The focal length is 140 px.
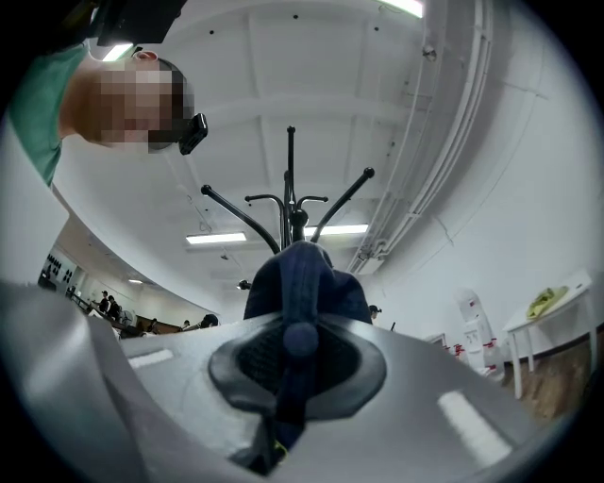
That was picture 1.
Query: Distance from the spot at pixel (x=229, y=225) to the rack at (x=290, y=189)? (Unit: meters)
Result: 3.43 meters
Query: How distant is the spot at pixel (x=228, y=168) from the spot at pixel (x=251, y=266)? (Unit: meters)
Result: 3.19 meters
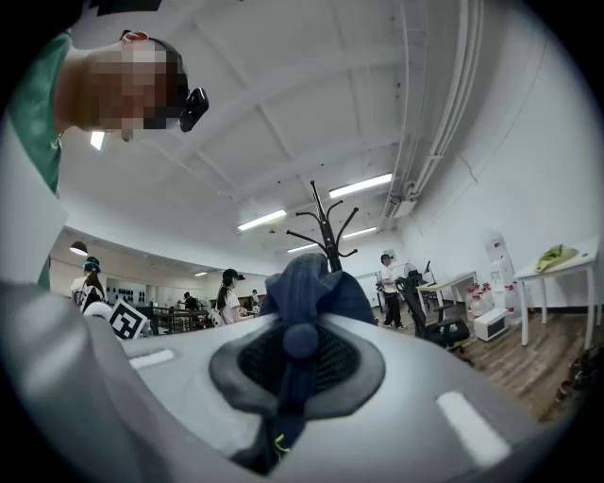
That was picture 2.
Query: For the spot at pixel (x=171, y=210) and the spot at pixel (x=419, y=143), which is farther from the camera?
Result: the spot at pixel (x=171, y=210)
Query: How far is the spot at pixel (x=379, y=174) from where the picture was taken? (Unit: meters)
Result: 3.26 meters
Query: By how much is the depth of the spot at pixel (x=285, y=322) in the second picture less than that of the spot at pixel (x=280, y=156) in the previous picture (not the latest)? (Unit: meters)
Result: 2.19 meters
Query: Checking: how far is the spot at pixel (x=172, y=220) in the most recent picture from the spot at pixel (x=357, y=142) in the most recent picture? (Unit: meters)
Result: 4.47 meters
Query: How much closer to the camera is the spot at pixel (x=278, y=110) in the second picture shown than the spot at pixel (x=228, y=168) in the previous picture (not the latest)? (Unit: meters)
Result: 0.50 meters
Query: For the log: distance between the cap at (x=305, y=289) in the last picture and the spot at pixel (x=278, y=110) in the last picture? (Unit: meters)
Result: 2.80 meters
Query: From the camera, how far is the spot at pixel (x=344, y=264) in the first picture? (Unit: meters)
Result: 4.74 meters
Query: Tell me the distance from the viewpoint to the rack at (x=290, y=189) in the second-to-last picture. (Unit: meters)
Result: 0.36 meters
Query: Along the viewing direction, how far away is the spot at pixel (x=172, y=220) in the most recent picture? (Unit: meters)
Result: 2.62 meters
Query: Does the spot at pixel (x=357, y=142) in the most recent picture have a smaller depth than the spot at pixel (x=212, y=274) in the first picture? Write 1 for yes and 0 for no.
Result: 1
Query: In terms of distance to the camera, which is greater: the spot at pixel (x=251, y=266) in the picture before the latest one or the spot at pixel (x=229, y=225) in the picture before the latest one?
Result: the spot at pixel (x=251, y=266) in the picture before the latest one
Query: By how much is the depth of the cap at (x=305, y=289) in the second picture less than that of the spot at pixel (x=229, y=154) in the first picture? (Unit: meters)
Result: 2.04 meters
